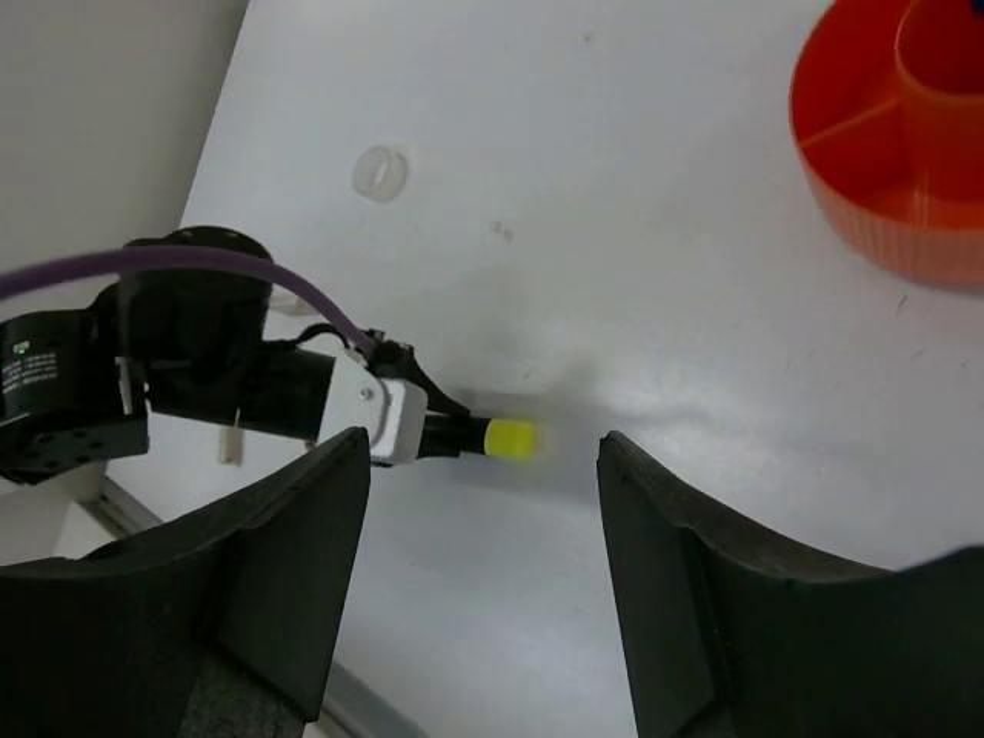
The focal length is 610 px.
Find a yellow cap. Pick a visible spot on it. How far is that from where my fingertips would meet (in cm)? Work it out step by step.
Where the fingertips would meet: pixel (481, 442), depth ≈ 14.9 cm
Yellow cap: pixel (511, 438), depth ≈ 42.6 cm
Ahead = object depth − fingertip depth = 42.6 − 14.9 = 27.7 cm
Right of the fingertips ≈ 1.0 cm
Down from the fingertips ≈ 3.3 cm
Straight-line distance = √(ahead² + right² + down²) = √(27.7² + 1.0² + 3.3²) = 27.9 cm
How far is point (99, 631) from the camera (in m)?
0.053
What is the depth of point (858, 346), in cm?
33.2
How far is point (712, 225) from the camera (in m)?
0.393
